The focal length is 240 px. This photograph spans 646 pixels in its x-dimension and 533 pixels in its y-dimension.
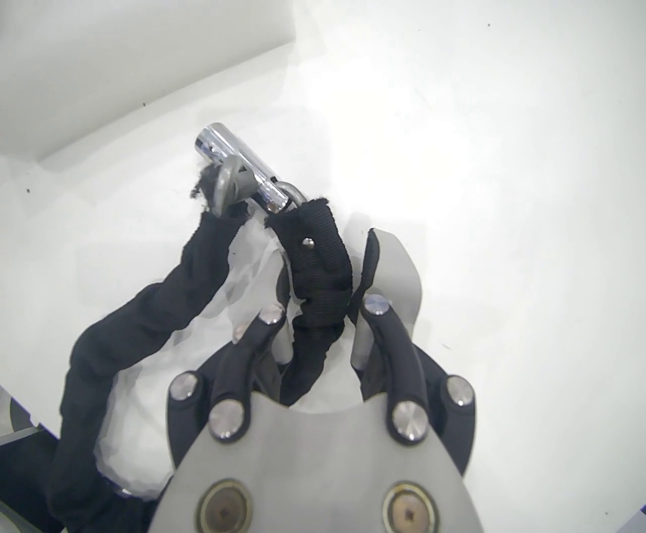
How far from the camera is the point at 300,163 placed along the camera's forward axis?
122 millimetres

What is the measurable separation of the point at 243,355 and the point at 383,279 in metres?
0.057

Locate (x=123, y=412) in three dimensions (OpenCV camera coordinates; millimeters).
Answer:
(-122, 96, 137)

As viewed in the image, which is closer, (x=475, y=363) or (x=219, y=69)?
(x=219, y=69)

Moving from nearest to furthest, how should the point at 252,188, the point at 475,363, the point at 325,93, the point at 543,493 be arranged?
1. the point at 252,188
2. the point at 325,93
3. the point at 475,363
4. the point at 543,493

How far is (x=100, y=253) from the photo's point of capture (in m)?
0.124

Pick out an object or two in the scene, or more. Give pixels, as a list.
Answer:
- black sleeved chain [142,323]
- shiny lock [254,165]

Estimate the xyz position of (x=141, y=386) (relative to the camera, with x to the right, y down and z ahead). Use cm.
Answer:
(-10.7, 7.7, 13.5)

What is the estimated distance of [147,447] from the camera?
141mm

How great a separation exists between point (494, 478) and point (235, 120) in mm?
287

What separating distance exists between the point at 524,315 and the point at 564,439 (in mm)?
117

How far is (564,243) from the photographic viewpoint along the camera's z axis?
5.34 inches

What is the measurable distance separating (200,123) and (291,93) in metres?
0.048

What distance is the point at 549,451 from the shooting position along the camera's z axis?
16.1 centimetres

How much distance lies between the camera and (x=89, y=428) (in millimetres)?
122

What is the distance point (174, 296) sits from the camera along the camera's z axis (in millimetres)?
103

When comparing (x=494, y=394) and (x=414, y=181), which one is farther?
(x=494, y=394)

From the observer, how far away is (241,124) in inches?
4.65
